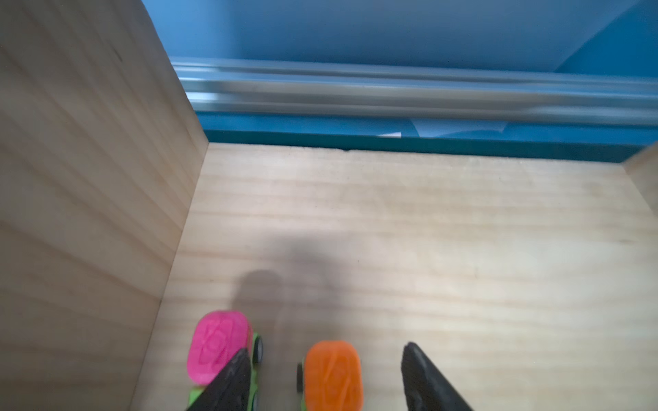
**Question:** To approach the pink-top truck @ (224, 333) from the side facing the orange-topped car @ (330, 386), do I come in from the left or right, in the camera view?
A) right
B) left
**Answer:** A)

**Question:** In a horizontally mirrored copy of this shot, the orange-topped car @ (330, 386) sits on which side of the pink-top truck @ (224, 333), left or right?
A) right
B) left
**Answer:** B)

